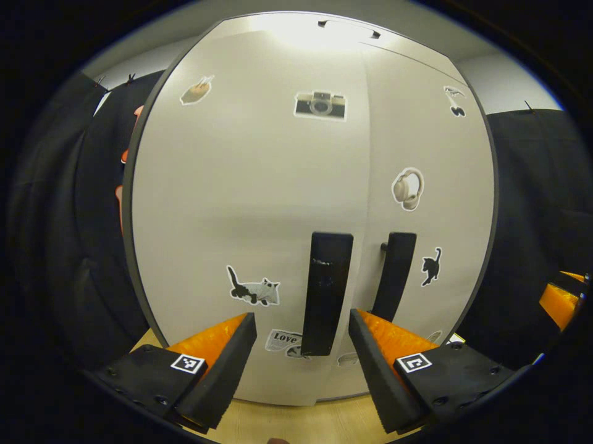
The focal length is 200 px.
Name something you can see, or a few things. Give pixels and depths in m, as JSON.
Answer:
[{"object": "white shoe cabinet", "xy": [252, 185], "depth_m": 0.185}]

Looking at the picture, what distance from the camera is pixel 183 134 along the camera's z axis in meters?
0.17

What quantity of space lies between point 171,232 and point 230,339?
0.15m

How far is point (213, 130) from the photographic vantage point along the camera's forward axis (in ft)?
0.56

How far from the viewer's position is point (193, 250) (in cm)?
19.4

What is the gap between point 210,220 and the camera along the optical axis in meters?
0.19

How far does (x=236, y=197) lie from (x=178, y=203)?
6.8 centimetres

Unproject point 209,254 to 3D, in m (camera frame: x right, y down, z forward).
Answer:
(-0.094, 0.040, 0.196)

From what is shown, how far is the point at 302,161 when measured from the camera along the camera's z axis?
182mm

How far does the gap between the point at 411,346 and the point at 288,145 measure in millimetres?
208

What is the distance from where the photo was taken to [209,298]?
0.21 meters

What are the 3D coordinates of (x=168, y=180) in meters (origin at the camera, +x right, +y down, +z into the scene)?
(-0.140, -0.052, 0.179)

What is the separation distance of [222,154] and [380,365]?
0.737 feet

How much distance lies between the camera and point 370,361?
7.6cm

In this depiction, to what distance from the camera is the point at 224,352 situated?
0.269 feet
